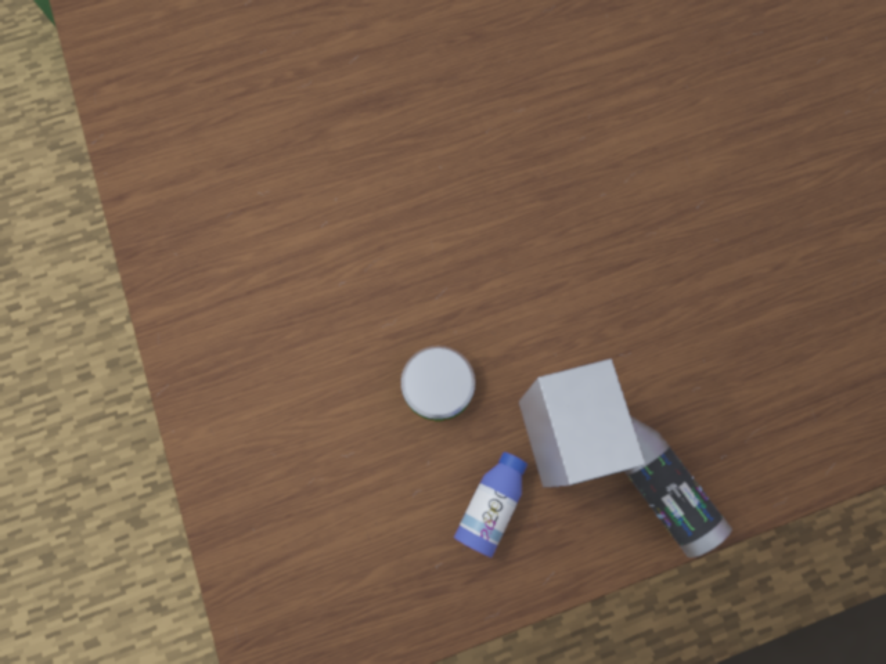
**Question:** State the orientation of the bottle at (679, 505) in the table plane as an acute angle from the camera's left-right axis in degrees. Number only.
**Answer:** 56

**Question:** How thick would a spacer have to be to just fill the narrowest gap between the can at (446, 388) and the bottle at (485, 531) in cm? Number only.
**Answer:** 7

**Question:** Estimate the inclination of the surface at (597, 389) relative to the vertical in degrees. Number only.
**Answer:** 90

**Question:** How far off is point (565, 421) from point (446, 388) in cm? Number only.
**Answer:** 18

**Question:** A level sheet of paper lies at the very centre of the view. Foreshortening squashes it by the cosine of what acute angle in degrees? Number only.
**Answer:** 14

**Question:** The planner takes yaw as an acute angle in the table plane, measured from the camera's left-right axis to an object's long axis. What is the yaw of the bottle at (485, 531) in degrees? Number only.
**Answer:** 63

